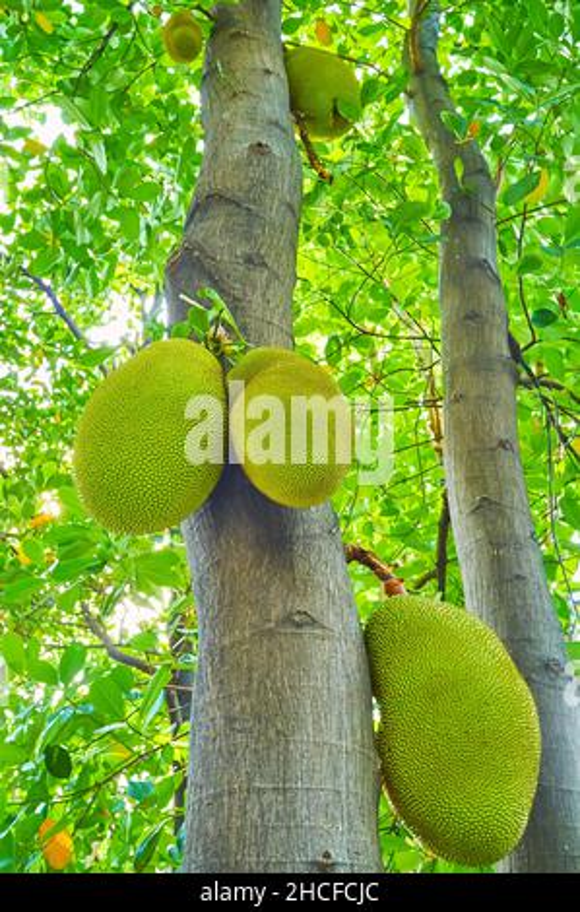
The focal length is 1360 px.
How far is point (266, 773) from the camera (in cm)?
182.6
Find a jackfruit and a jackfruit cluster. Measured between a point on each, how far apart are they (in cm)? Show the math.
Jackfruit: pixel (452, 730), depth: about 208.2 cm
Jackfruit cluster: pixel (189, 433), depth: about 208.8 cm
Offset across the image: about 60.8 cm
Depth offset = 208.8 - 208.2 = 0.6 cm
Straight-line distance = sqrt(offset across the image^2 + depth offset^2) = sqrt(60.8^2 + 0.6^2) = 60.8 cm
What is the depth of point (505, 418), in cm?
283.3
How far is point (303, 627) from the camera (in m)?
1.954
